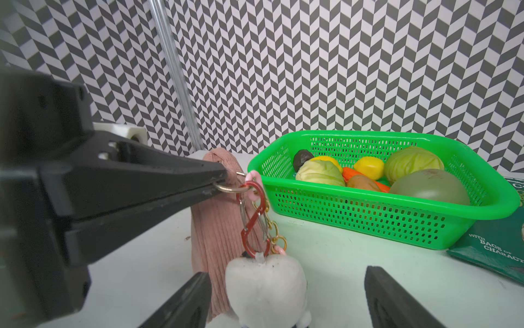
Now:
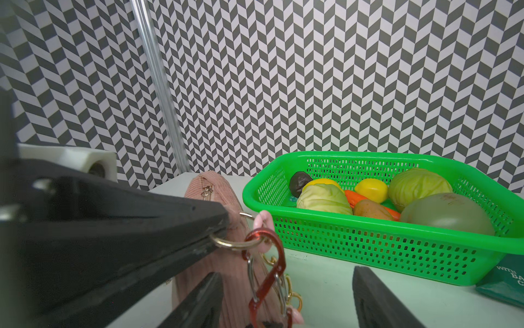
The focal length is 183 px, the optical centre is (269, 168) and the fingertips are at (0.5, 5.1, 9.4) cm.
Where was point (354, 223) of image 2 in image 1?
[341, 193]
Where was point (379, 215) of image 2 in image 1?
[366, 187]
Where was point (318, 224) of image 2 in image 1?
[312, 194]
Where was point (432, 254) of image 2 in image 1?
[408, 221]
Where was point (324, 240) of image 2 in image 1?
[317, 208]
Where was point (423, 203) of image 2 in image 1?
[409, 178]
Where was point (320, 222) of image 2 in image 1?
[312, 192]
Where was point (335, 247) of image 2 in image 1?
[326, 215]
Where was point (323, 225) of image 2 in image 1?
[316, 195]
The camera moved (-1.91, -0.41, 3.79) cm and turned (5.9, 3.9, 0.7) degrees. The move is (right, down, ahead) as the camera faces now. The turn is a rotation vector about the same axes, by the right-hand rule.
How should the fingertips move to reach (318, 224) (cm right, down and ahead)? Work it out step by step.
Match in image 1: (312, 194)
Lens distortion: small
Corrected for the turn = (312, 194) rotated by (-5.9, -3.9, -0.7) degrees = (300, 213)
Parallax in x = 300 - 318 = -18 px
Pixels from centre = 300 - 269 = 31 px
Depth = (focal length * move right - pixels from centre * move ahead) / parallax = (183 * (-1.91) - 31 * 3.79) / (-18) = (-349.53 - 117.49) / (-18) = -467.02 / (-18) = 25.9 cm
Right of the camera ≈ 6.9 cm
Down from the camera ≈ 7.3 cm
From the fingertips = (right, down, depth) - fingertips = (6.9, 7.3, 25.9) - (0.5, 5.1, 9.4) = (6.4, 2.2, 16.5) cm
Would the fingertips close on that exact spot? no
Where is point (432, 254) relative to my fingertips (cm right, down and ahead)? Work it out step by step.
Match in image 1: (408, 221)
Lens distortion: small
Corrected for the turn = (408, 221) rotated by (-5.9, -3.9, -0.7) degrees = (394, 237)
Parallax in x = 394 - 432 = -38 px
Pixels from centre = 394 - 269 = 125 px
Depth = (focal length * move right - pixels from centre * move ahead) / parallax = (183 * (-1.91) - 125 * 3.79) / (-38) = (-349.53 - 473.75) / (-38) = -823.28 / (-38) = 21.7 cm
Right of the camera ≈ 19.3 cm
Down from the camera ≈ 9.5 cm
From the fingertips = (right, down, depth) - fingertips = (19.3, 9.5, 21.7) - (0.5, 5.1, 9.4) = (18.8, 4.4, 12.3) cm
Would the fingertips close on that exact spot? no
